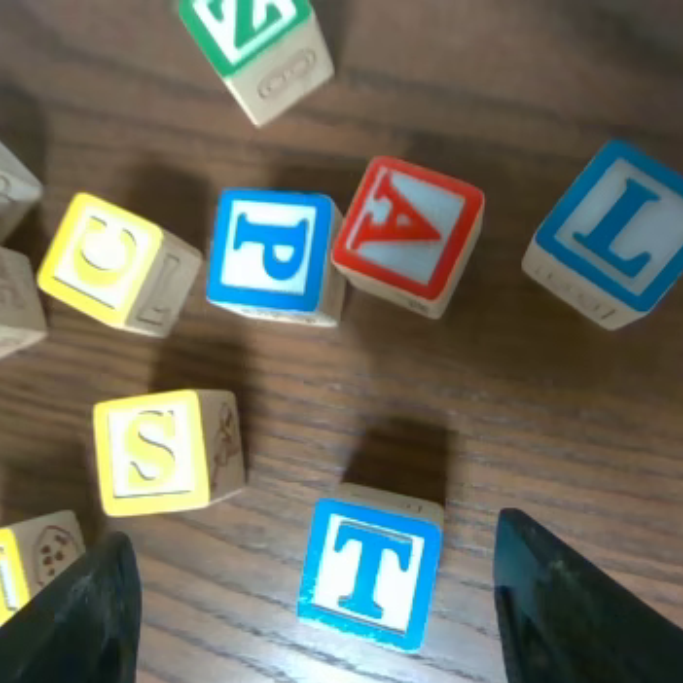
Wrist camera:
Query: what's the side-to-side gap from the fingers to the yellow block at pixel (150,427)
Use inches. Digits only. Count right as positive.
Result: -1.5
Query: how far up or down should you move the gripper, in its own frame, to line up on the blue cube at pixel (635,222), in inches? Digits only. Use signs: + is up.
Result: 1.5
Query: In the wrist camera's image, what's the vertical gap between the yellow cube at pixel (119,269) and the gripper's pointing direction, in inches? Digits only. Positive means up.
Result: 0.8
